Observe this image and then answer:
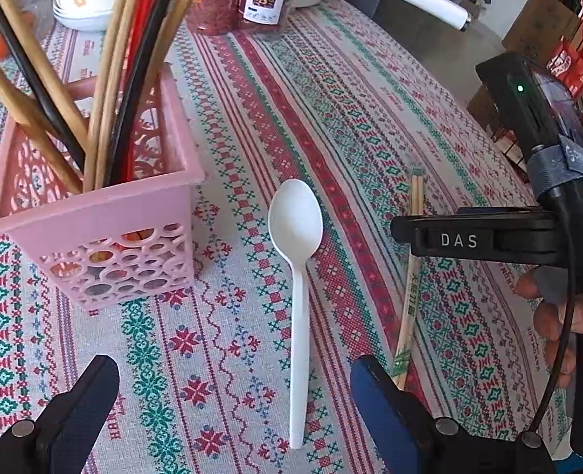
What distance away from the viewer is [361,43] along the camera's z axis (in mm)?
400

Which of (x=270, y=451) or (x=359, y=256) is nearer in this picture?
(x=270, y=451)

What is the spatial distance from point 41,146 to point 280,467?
0.654 ft

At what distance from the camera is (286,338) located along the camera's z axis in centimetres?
18.3

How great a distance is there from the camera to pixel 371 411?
0.304ft

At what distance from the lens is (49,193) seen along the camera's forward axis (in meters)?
0.134

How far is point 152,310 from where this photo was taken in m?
0.171

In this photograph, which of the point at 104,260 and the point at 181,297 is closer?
the point at 104,260

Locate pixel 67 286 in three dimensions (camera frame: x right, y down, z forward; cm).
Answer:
(-10.3, 2.1, 12.7)

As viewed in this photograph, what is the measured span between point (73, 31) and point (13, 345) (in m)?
0.383

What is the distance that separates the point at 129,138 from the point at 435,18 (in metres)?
1.215

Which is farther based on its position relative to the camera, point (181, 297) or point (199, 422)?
point (181, 297)

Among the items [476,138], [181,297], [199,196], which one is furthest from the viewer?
[476,138]

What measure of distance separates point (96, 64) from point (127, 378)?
0.303m

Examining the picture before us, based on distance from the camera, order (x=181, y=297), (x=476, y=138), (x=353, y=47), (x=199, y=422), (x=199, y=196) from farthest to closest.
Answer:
(x=353, y=47) → (x=476, y=138) → (x=199, y=196) → (x=181, y=297) → (x=199, y=422)

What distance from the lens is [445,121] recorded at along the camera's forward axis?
1.145 ft

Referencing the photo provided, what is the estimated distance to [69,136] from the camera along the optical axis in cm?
11.7

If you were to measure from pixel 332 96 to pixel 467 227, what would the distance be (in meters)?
0.214

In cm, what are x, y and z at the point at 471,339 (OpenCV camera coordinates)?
(13.6, 7.1, 21.1)

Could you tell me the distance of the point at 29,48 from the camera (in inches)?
3.53

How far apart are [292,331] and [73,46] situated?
15.09 inches

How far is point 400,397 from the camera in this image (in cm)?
8.6

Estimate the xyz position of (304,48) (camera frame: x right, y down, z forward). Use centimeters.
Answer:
(2.4, -22.7, 35.3)
